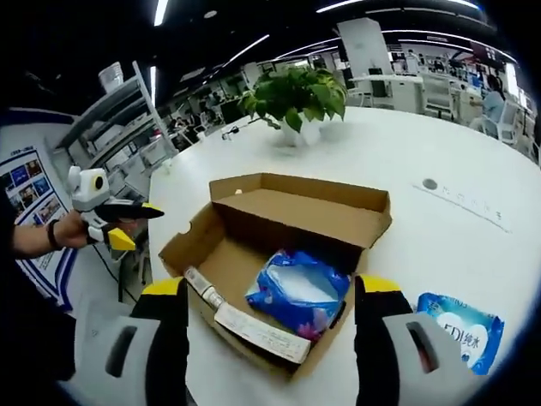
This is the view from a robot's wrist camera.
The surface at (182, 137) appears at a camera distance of 15.6 feet.
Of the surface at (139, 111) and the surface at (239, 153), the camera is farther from the surface at (139, 111).
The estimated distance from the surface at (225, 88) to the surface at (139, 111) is 11.7 feet.
